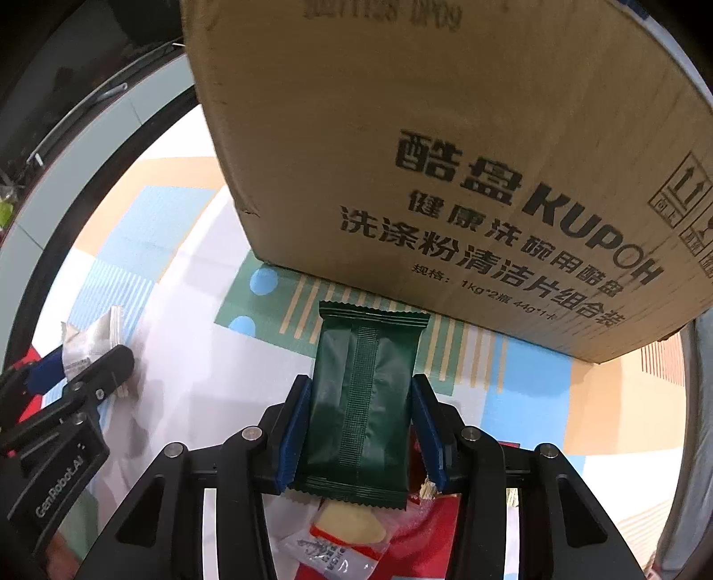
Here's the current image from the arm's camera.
Please determine how far apart pixel (268, 182) and pixel (225, 176) are. I need it in cm. Number only.
Answer: 2.1
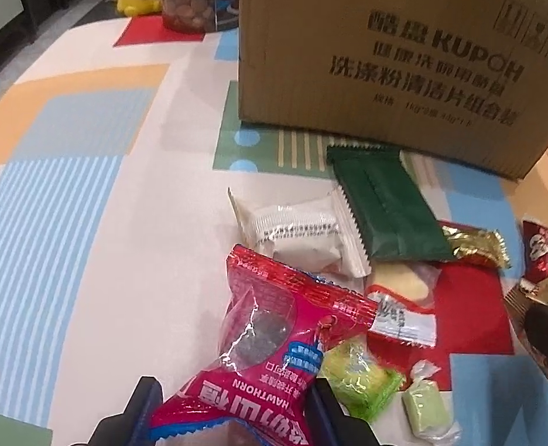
Please determine how far apart pixel (526, 266) and pixel (389, 159) are. I need it in cm. Number only.
Answer: 11.9
